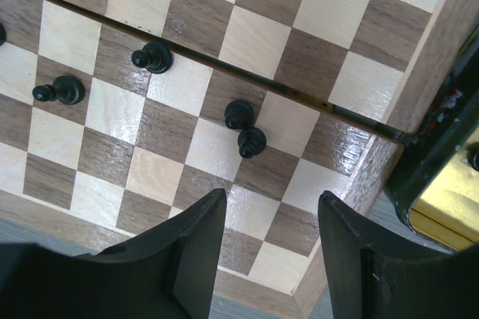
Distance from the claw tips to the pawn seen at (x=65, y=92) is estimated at 12.0 centimeters.
